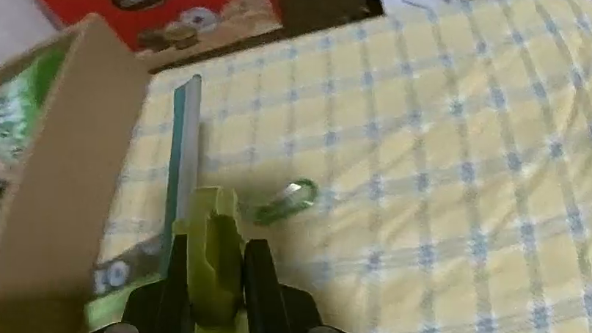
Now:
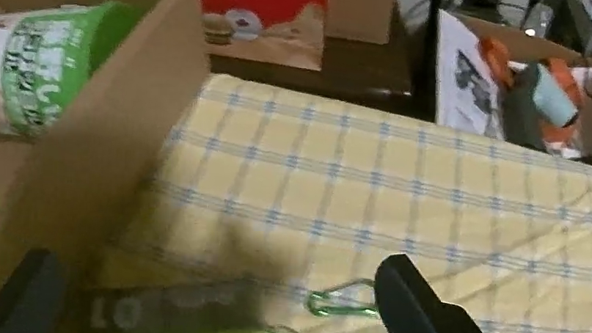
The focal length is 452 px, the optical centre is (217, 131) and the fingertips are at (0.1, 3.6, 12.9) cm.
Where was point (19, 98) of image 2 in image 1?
[5, 144]
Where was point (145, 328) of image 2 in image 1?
[131, 278]
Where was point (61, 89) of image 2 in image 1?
[27, 124]
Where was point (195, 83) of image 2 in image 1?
[141, 87]
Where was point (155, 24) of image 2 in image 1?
[73, 55]
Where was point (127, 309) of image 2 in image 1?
[117, 271]
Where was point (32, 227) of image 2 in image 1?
[32, 241]
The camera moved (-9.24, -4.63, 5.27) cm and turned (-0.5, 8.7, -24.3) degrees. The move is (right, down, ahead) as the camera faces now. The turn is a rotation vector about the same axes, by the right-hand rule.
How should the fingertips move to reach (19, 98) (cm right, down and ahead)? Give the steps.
Match in image 1: (5, 144)
Lens distortion: too large to triangulate
Estimated depth ~ 26.7 cm
Right of the camera ~ -12.6 cm
Down from the camera ~ -2.1 cm
From the fingertips = (right, down, depth) - fingertips = (-12.6, -2.1, 26.7) - (0.1, 3.6, 12.9) = (-12.7, -5.7, 13.8) cm
Between the fingers? no
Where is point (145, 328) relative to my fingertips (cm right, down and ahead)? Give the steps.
Match in image 1: (131, 278)
Lens distortion: noticeable, but triangulation still works here
Without the rotation = (131, 278) rotated by (0.5, -8.7, 24.3) degrees = (4, 216)
Disparity in x = 4 - 145 = -141 px
Pixels from centre = 4 - 217 = -213 px
Depth = (focal length * move right - pixels from centre * move ahead) / disparity = (452 * (-9.24) - (-213) * 5.27) / (-141) = (-4176.48 - (-1122.51)) / (-141) = -3053.97 / (-141) = 21.7 cm
Right of the camera ~ -3.7 cm
Down from the camera ~ 10.2 cm
From the fingertips = (right, down, depth) - fingertips = (-3.7, 10.2, 21.7) - (0.1, 3.6, 12.9) = (-3.8, 6.6, 8.8) cm
Between the fingers? no
